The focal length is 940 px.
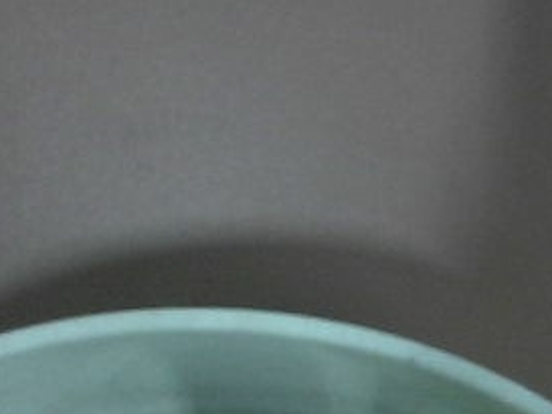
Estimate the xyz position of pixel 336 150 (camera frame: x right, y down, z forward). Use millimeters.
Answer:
(10, -9, 154)

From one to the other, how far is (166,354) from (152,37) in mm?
51

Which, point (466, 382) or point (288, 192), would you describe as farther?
point (288, 192)

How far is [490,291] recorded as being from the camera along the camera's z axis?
155 millimetres

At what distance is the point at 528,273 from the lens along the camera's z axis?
15.4 centimetres

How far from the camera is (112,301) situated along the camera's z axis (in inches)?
6.37

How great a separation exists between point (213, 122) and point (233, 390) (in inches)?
1.72

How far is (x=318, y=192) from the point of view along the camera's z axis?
0.510 ft

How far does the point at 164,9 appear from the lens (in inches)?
6.09

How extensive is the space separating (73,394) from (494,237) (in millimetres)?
73

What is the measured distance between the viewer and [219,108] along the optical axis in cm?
15.5

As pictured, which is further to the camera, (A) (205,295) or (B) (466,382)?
(A) (205,295)

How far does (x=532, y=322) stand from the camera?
0.155 m

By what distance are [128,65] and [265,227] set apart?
1.34 inches

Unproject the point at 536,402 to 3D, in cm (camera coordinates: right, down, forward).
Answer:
(3.7, 2.8, 13.0)

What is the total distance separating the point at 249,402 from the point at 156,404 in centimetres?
1.5

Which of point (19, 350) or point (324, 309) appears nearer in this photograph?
point (19, 350)

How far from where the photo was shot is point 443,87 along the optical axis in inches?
5.96

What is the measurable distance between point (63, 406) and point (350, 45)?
74 mm

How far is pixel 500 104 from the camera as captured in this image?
15.1 cm

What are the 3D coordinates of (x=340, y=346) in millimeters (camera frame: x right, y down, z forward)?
(9, 20, 133)
